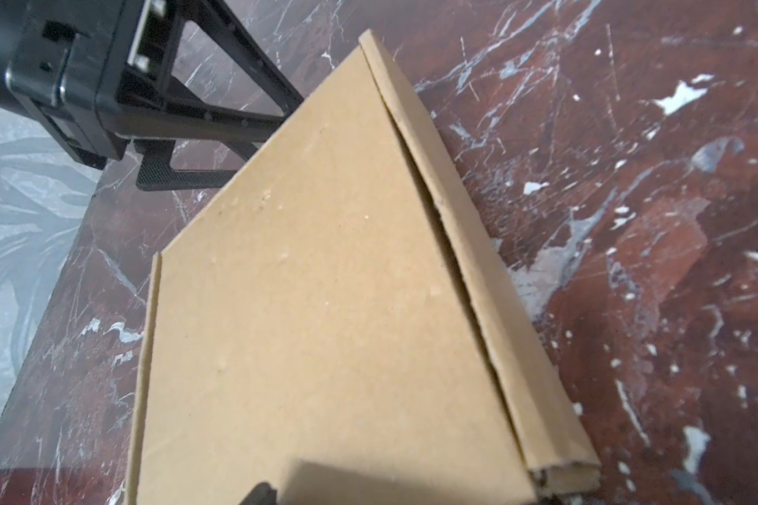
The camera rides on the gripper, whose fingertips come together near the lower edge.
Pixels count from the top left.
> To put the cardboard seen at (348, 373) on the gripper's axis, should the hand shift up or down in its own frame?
up
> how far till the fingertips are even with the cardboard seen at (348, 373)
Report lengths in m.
0.021 m
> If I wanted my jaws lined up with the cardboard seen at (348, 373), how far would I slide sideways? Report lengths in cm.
left 1.2 cm
